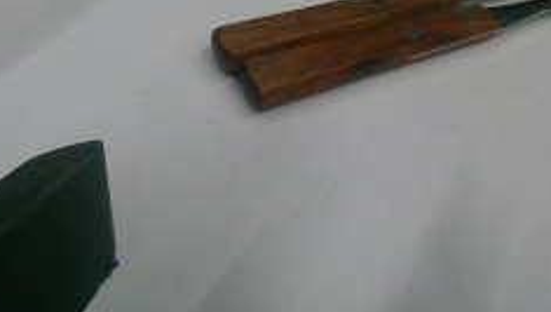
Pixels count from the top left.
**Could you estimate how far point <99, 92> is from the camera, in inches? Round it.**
About 6 inches from the camera.

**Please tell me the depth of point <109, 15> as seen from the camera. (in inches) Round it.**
Approximately 7 inches.

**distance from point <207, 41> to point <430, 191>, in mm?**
It comes to 91 millimeters.

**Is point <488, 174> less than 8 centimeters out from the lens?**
no

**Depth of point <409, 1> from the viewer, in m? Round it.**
Maybe 0.18 meters.

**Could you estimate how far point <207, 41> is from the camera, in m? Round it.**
Maybe 0.18 meters.

